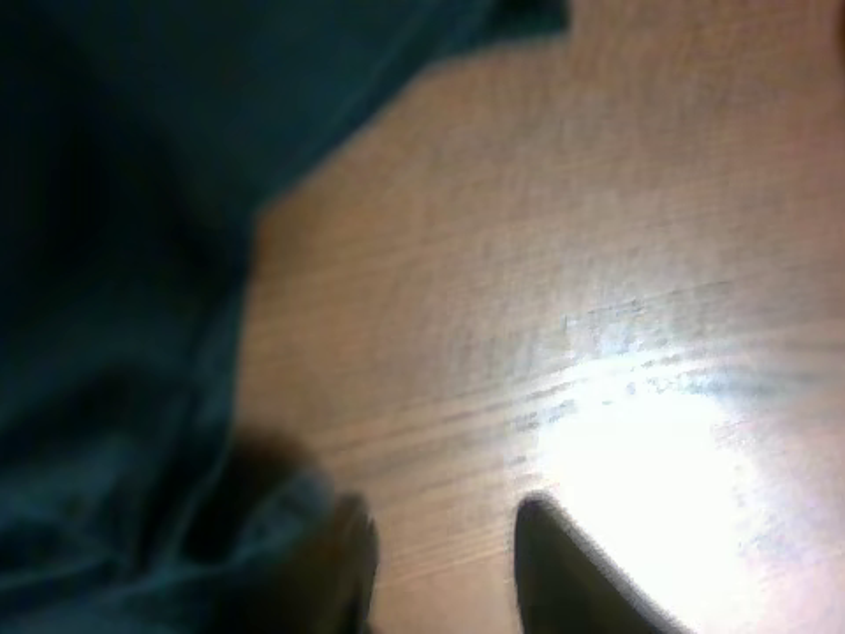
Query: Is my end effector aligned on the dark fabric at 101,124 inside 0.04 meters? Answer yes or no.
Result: No.
